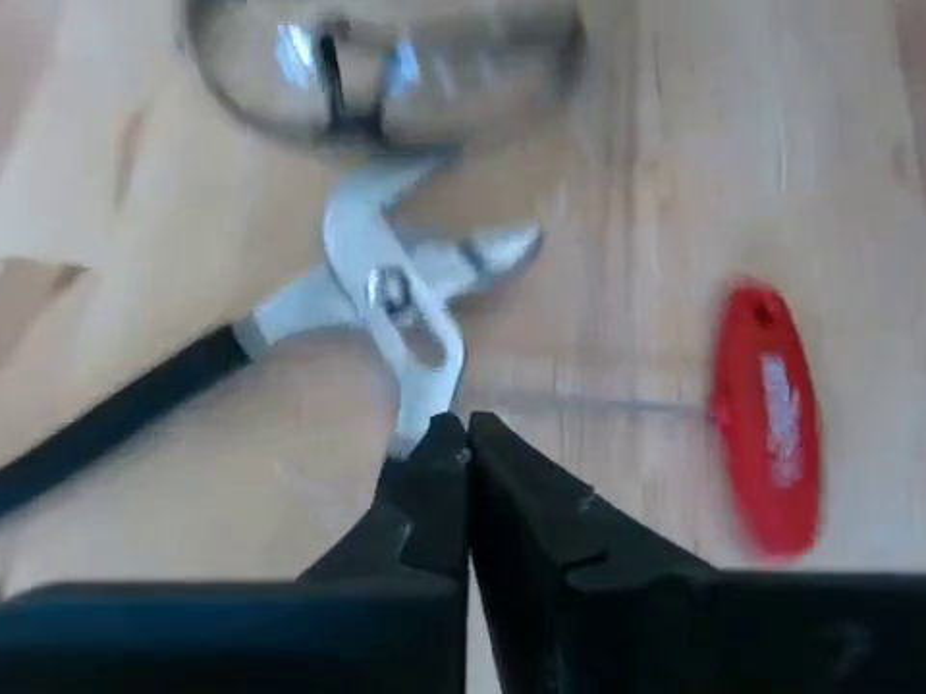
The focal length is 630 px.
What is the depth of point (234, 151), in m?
0.210
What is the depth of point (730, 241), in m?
0.199
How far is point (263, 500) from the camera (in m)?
0.172
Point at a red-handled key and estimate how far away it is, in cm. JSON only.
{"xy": [762, 401], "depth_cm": 16.6}
